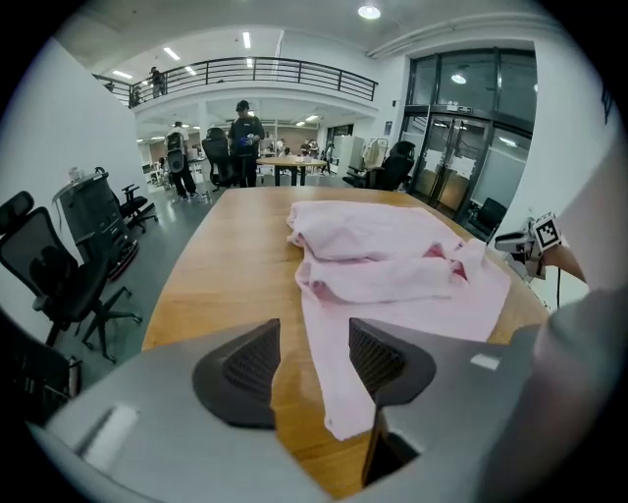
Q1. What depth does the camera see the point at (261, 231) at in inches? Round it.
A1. 13 inches

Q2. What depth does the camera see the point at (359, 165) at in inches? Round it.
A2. 197 inches

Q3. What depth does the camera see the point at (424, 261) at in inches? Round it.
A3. 9 inches

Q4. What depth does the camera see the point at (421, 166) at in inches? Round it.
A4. 127 inches

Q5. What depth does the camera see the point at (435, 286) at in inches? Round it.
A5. 8 inches

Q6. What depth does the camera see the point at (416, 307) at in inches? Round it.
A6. 7 inches

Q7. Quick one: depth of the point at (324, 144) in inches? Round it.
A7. 220 inches

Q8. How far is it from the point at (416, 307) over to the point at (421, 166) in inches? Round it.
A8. 189 inches

